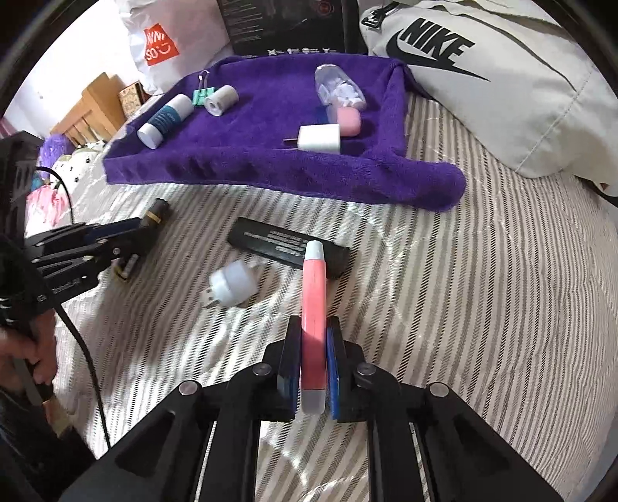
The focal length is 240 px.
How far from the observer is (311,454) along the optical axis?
0.099 meters

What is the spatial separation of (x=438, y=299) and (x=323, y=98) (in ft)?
0.660

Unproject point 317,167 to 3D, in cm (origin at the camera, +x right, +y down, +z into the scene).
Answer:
(0.2, -5.6, 13.0)

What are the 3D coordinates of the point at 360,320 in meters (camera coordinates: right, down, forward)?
(0.026, 0.032, 0.128)

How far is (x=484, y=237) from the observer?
5.37 inches

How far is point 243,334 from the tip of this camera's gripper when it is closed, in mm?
43

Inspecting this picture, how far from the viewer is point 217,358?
0.127 metres

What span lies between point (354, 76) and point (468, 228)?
0.216m

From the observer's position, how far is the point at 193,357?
12.8cm

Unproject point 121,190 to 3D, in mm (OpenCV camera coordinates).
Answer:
(-237, -89, 212)

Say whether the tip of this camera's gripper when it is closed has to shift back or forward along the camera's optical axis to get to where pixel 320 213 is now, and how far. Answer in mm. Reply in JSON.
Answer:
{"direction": "forward", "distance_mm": 28}

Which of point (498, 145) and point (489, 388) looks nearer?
point (489, 388)

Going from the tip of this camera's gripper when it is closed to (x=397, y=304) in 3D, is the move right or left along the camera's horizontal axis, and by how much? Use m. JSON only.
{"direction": "right", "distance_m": 0.046}

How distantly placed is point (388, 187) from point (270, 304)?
0.097 metres

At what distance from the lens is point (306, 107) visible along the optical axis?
0.205 m

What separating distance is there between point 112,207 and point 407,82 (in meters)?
0.373

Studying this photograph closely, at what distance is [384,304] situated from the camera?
0.424 ft

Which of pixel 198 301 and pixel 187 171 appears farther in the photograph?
pixel 187 171

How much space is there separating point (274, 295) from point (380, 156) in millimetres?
101

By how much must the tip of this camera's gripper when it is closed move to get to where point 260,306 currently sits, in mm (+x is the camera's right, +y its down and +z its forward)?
(-33, -11, 8)

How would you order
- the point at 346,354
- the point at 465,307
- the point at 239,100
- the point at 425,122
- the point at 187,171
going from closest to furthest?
the point at 346,354 → the point at 465,307 → the point at 187,171 → the point at 425,122 → the point at 239,100

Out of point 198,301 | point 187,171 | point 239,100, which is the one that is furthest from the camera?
point 239,100

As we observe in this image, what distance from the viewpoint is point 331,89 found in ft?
0.585

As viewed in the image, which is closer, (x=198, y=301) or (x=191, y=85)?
(x=198, y=301)

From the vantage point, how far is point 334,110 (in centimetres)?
16.9

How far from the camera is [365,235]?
0.483 ft

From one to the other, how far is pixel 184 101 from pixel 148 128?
0.058 meters
